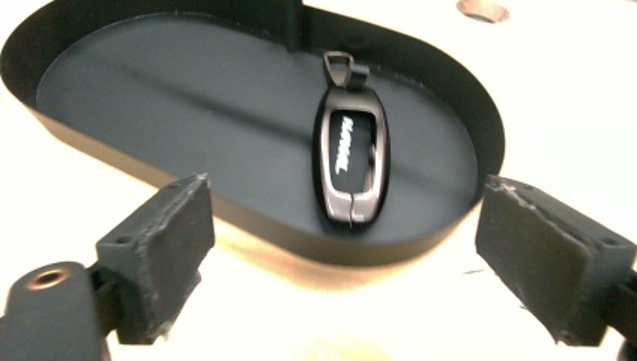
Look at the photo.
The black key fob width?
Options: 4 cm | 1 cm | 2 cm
4 cm
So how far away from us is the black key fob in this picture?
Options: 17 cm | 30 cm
17 cm
